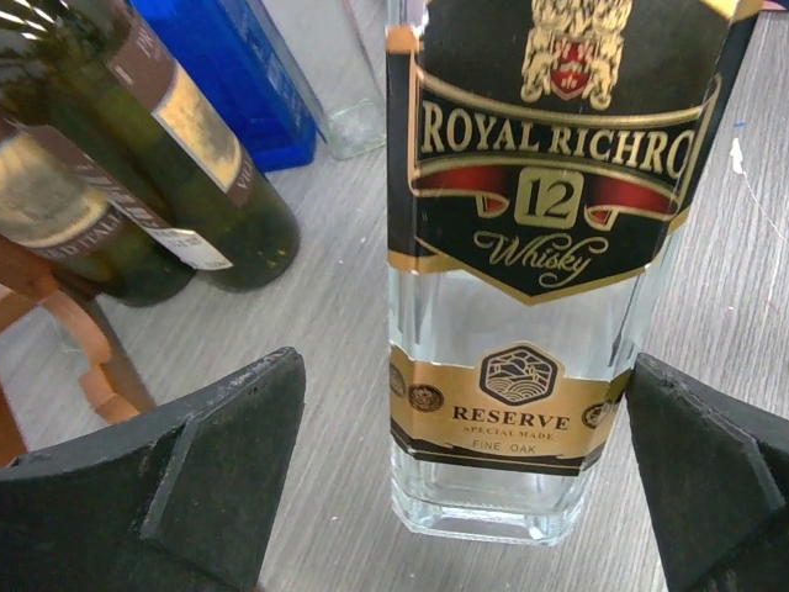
[request] how far to the wine bottle at (16,190) from the fingertips
Use inches. Reply in plain English.
[reply] 10 inches.
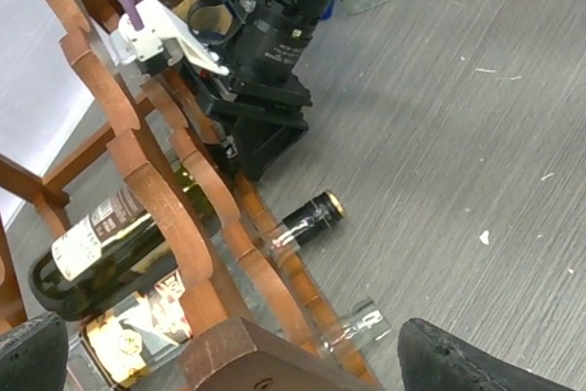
[request] how far to the wine bottle at (129,341) from the fingertips
Use inches. Reply in plain English.
[reply] 13 inches.
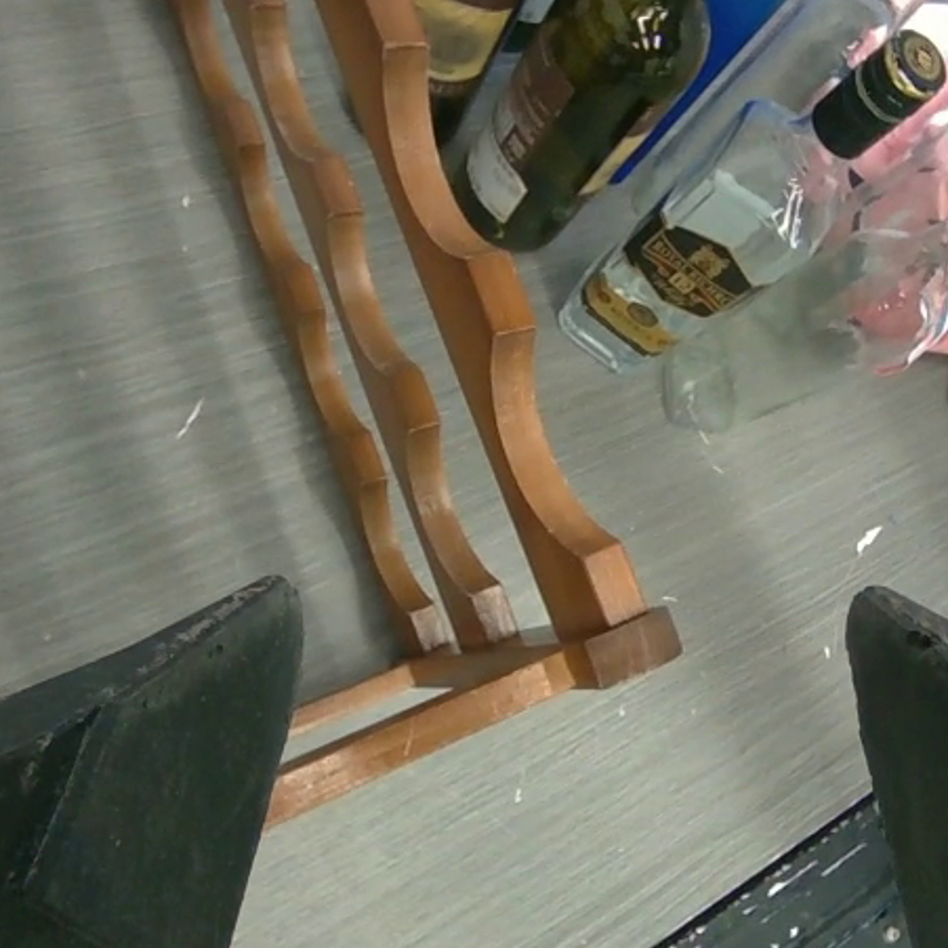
[request] how far to the black cap from the fingertips
Use inches. Reply in plain English.
[reply] 11 inches.
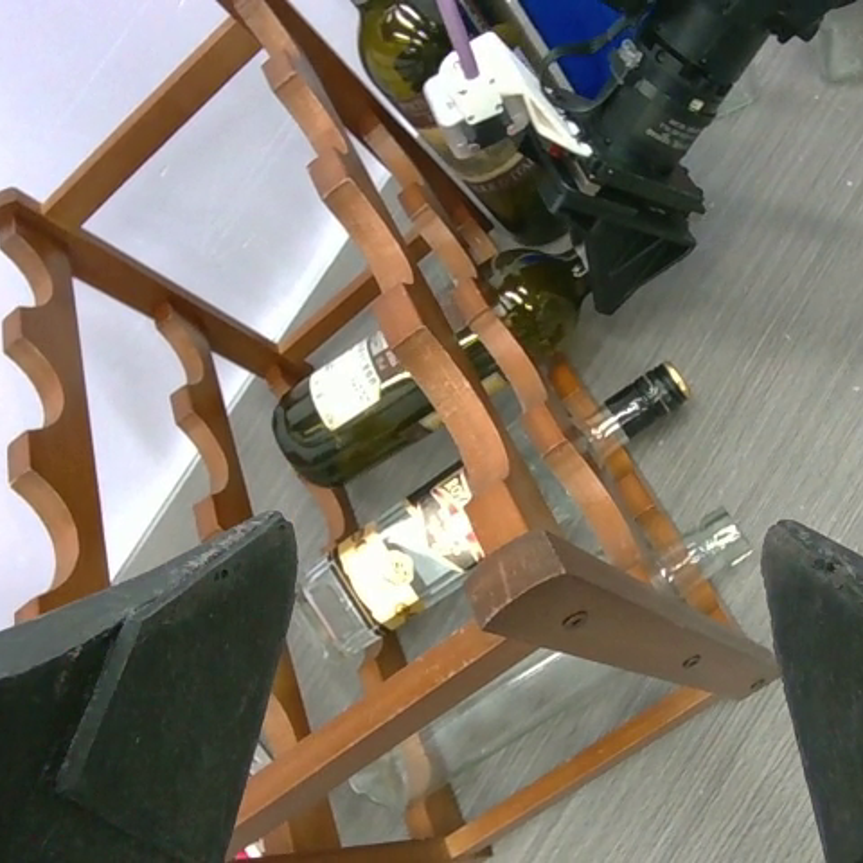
[request] how far to the wine bottle at (356,412) from the fingertips
Use inches. Reply in plain English.
[reply] 14 inches.
